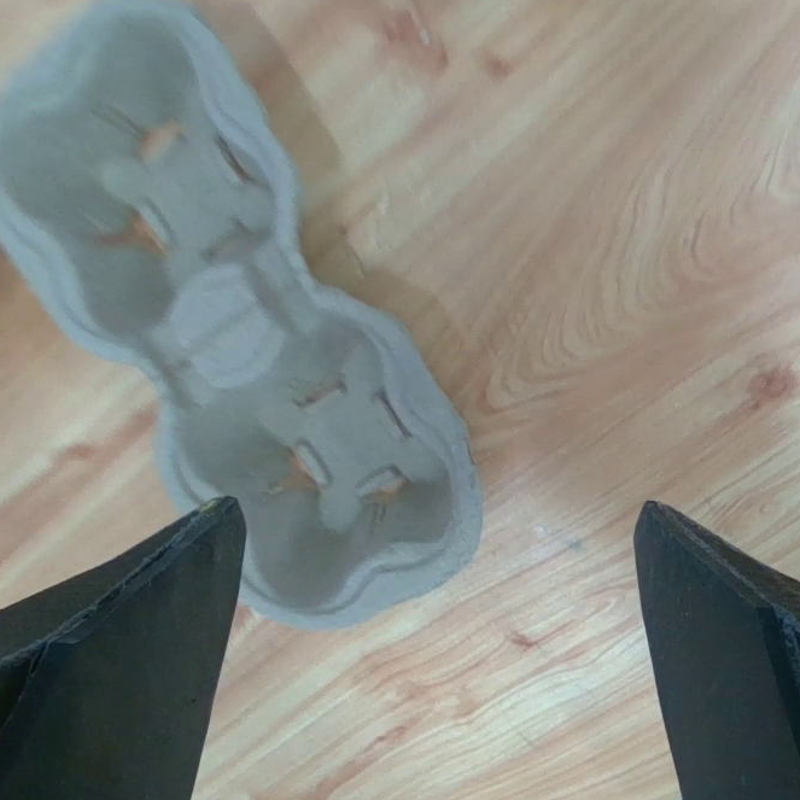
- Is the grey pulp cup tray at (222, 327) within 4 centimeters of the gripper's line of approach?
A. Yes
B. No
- B. No
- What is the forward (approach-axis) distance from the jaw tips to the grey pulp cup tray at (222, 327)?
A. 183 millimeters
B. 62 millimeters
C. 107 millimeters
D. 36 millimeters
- C. 107 millimeters
